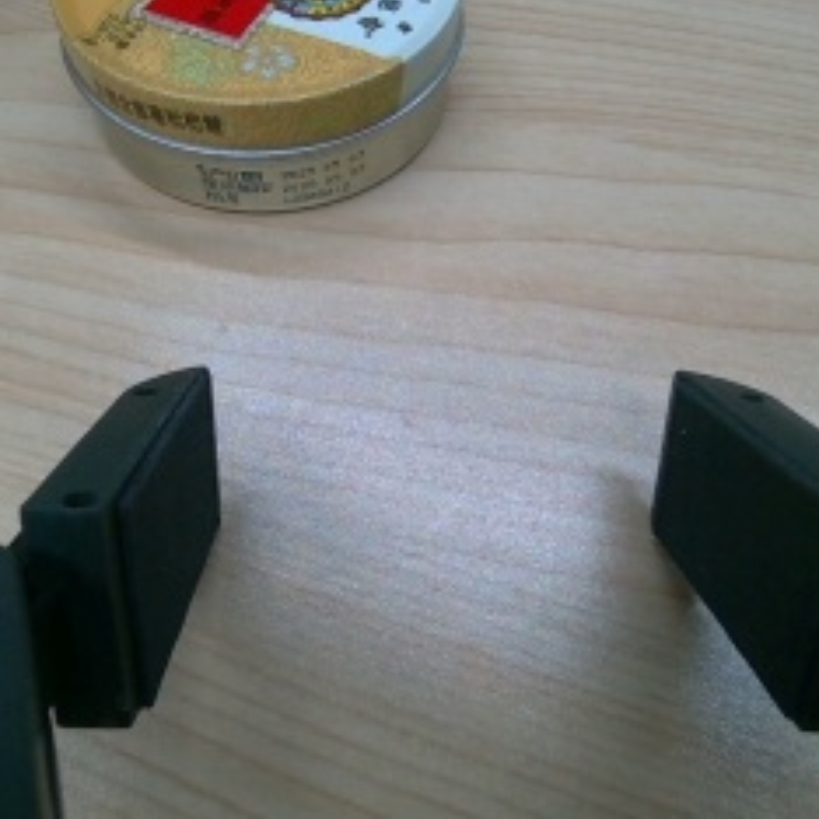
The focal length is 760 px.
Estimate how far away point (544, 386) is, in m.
0.118
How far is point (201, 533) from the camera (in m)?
0.088
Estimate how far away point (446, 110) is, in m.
0.148
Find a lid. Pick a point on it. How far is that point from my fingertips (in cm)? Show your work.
Where the fingertips would meet: at (436, 443), depth ~ 11.2 cm
Lid: at (232, 61), depth ~ 11.8 cm
Ahead = object depth - fingertip depth = 11.8 - 11.2 = 0.6 cm
Right of the fingertips ~ -3.1 cm
Down from the fingertips ~ -5.9 cm
Distance = sqrt(ahead**2 + right**2 + down**2) = sqrt(0.6**2 + (-3.1)**2 + (-5.9)**2) = 6.7 cm
